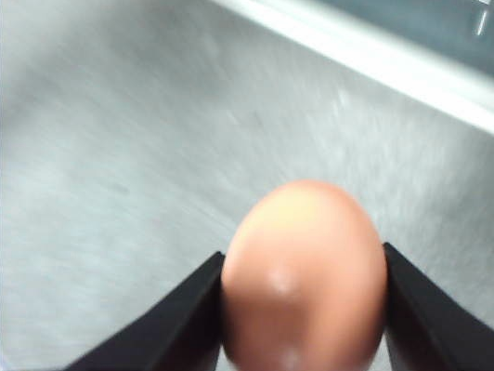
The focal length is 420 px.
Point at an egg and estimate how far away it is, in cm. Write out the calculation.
Pixel: (305, 271)
Endpoints: (221, 282), (385, 282)
Size in the image = 385 - 221 = 164 px
True size ≈ 3.9 cm
Distance = focal length * true size / size in the image = 420 * 3.9 / 164 = 10.0 cm
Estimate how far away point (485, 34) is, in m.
0.269
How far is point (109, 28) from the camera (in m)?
0.367
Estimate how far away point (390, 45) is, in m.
0.254
